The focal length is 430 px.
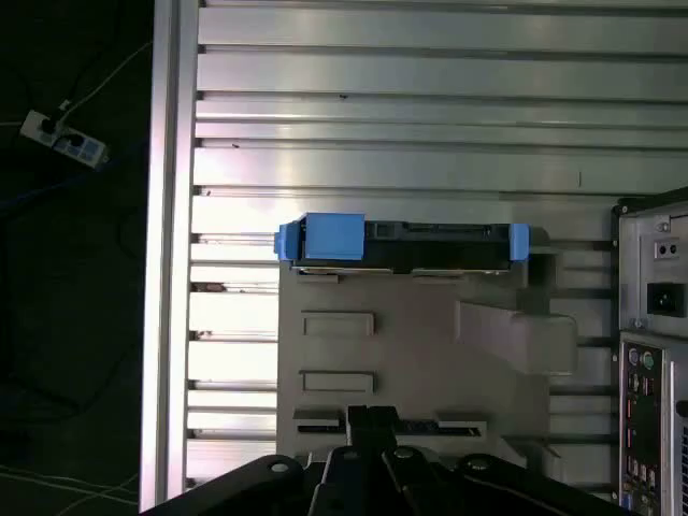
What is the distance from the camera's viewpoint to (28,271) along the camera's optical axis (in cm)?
116.3

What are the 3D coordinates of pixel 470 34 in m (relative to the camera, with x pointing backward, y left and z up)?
(-0.357, -0.109, 0.192)

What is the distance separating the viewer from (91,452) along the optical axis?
1.157 meters

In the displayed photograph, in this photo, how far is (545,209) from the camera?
1.155ft

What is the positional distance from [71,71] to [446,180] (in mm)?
1277

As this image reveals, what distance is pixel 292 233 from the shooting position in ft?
0.617

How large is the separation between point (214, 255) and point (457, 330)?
0.677 ft

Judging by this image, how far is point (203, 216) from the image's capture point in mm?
352

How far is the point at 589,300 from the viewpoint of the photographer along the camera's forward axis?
1.149ft

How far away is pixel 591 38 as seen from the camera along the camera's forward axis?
1.169 ft

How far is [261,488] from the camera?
9.9cm

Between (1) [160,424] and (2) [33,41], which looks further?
(2) [33,41]

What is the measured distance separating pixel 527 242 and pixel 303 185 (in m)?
0.208

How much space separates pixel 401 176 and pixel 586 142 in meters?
0.158

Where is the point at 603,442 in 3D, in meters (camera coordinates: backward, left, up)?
(-0.346, -0.215, -0.147)

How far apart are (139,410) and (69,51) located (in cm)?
102.4

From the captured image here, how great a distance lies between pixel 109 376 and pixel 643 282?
124.2cm

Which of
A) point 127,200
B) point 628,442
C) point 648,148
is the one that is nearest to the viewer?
point 628,442

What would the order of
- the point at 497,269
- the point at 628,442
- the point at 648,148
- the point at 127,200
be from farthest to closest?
the point at 127,200 → the point at 648,148 → the point at 628,442 → the point at 497,269

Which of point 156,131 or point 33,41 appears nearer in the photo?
point 156,131

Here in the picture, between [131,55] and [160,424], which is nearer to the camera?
[160,424]

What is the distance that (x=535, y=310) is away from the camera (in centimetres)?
34.1

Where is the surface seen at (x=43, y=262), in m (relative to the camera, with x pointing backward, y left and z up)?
(-1.165, 0.822, 0.000)
